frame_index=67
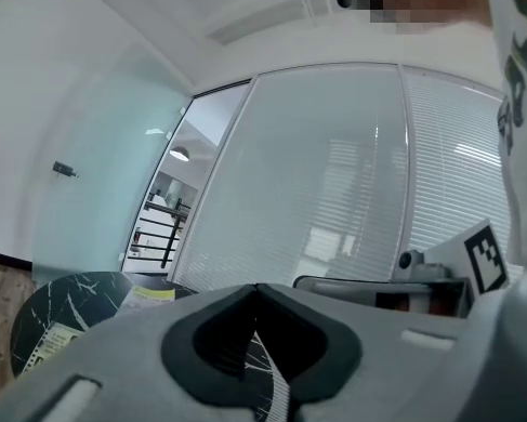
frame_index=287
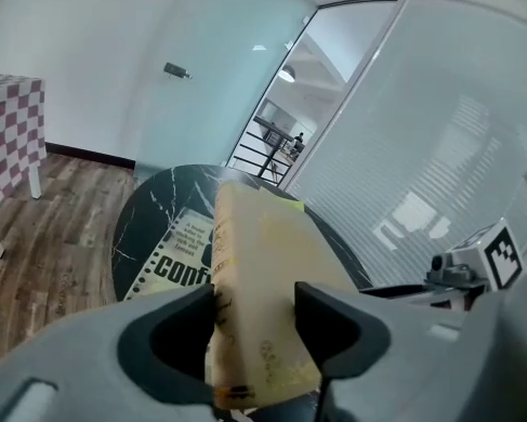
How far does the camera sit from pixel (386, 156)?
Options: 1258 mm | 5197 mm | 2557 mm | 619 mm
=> 619 mm
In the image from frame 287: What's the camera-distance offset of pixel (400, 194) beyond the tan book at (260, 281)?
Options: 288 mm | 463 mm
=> 463 mm
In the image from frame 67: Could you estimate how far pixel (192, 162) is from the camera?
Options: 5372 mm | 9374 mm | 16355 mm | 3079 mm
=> 3079 mm
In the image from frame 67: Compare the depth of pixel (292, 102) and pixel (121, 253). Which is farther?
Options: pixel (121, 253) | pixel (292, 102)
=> pixel (121, 253)
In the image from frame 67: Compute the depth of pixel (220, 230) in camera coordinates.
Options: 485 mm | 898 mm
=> 898 mm
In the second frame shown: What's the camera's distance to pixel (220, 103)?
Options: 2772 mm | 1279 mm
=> 1279 mm
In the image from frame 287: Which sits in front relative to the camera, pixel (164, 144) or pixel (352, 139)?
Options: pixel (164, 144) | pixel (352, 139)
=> pixel (352, 139)
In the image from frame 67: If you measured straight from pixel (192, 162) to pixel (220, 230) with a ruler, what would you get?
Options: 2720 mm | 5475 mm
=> 2720 mm
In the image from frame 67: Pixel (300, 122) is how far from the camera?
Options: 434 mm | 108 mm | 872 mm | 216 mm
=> 872 mm
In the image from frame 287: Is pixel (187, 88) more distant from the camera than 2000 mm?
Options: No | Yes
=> No
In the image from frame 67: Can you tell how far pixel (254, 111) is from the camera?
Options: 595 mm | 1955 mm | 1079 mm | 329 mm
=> 1079 mm
